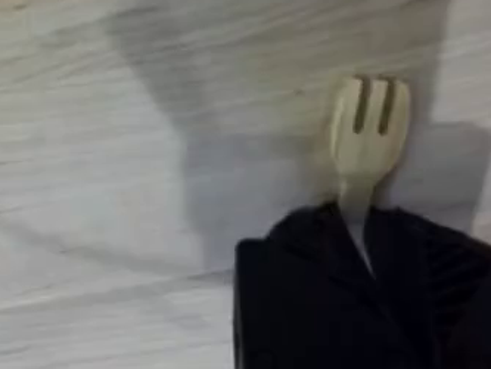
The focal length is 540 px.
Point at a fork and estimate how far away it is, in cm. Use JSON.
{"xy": [366, 143], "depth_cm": 20.0}
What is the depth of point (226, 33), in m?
0.174
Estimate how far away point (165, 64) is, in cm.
17.9
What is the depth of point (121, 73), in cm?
18.0
